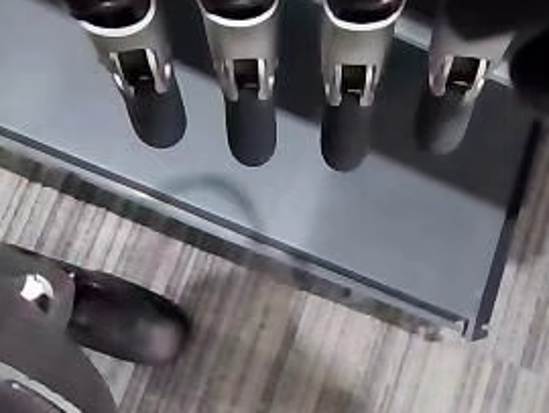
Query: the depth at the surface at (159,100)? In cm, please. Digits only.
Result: 15.0
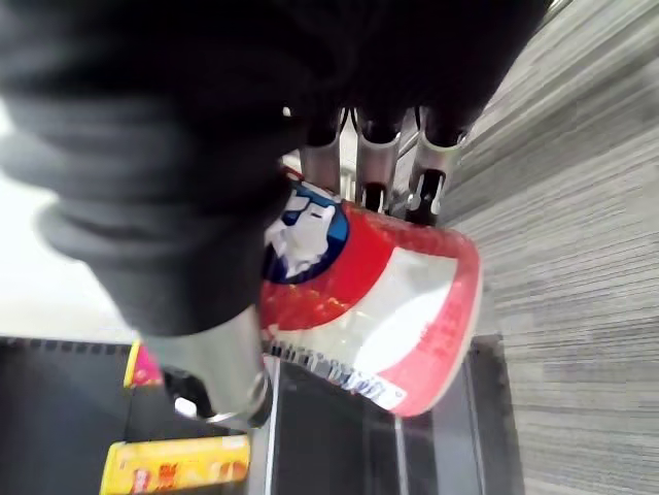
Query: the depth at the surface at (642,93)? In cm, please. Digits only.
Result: 51.8
